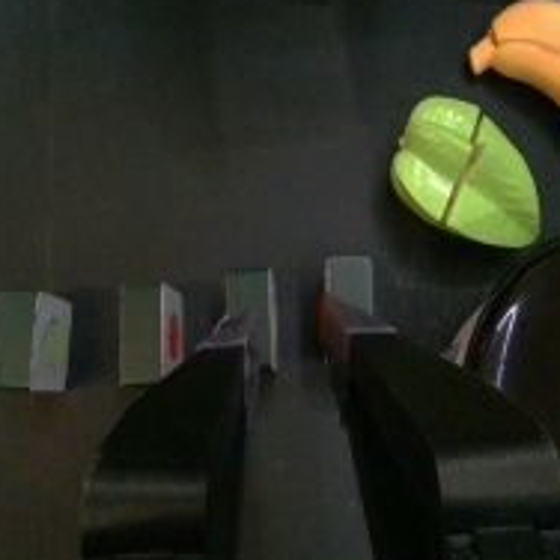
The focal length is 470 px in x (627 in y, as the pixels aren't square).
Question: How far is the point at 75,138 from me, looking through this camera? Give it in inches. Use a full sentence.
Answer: The point at 75,138 appears at a camera distance of 11.6 inches.

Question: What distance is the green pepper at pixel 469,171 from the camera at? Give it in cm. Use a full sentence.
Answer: The depth of the green pepper at pixel 469,171 is 23.3 centimetres.

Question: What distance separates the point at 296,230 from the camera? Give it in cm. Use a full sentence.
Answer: From where the picture was taken, the point at 296,230 is about 27.4 centimetres away.

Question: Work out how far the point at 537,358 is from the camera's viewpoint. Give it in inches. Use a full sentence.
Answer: From the viewpoint of this photo, the point at 537,358 is 7.1 inches away.

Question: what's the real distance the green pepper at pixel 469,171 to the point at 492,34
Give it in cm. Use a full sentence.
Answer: The direct distance between the green pepper at pixel 469,171 and the point at 492,34 works out to 7.9 centimetres.

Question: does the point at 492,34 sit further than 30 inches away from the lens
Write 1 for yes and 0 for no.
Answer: 0

